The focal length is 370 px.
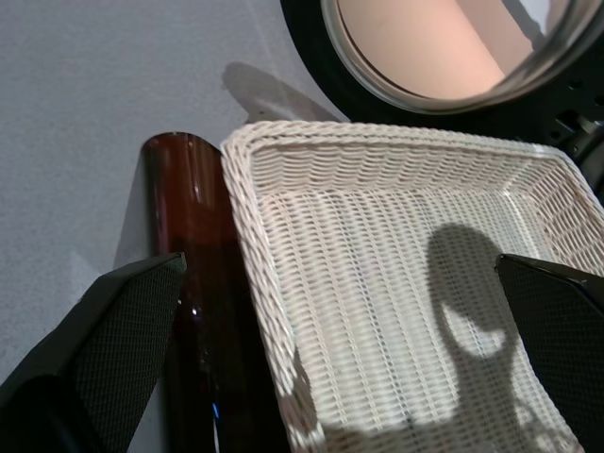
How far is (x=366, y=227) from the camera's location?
332 mm

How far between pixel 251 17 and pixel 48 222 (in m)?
0.639

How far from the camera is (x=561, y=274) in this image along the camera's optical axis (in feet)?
0.266

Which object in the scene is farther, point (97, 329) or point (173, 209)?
point (173, 209)

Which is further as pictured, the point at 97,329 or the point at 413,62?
the point at 413,62

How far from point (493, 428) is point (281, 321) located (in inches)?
9.06

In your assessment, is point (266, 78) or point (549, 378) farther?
point (266, 78)

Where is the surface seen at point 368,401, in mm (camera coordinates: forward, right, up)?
(269, 51, -125)

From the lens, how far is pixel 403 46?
367mm

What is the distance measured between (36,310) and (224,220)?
1.347ft

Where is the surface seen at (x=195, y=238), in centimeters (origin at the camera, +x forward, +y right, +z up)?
(25.8, -7.2, -0.5)

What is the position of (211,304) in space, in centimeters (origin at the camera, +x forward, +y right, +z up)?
(24.5, -5.7, -4.9)

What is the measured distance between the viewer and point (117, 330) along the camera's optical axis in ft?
0.244

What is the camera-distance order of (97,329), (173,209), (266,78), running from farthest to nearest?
(266,78), (173,209), (97,329)

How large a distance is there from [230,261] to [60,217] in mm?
444

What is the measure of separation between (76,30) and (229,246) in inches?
27.65

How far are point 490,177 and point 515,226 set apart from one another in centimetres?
6.9

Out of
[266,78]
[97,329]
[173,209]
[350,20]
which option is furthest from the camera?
[266,78]

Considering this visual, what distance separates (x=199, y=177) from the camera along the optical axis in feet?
0.911

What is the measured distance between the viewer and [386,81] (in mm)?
393

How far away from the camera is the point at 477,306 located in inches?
13.97

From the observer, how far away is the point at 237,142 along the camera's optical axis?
240 millimetres

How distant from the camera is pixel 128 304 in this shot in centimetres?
7.9
